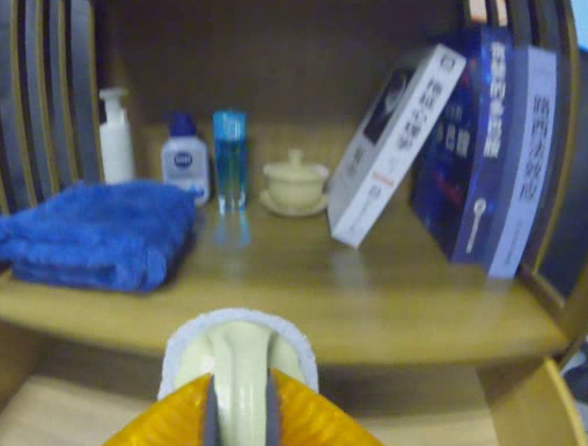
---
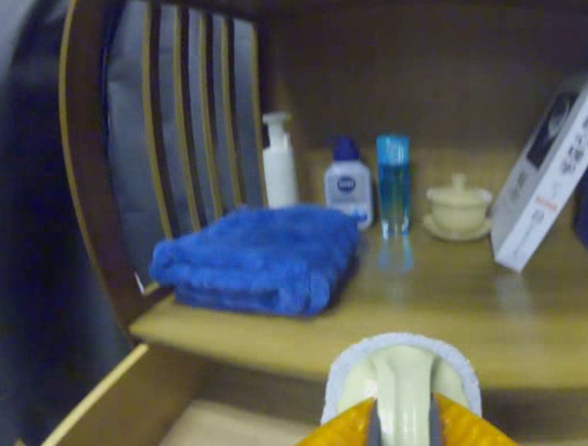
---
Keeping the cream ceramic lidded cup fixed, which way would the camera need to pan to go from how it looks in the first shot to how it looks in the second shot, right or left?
left
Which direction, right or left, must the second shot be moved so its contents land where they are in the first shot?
left
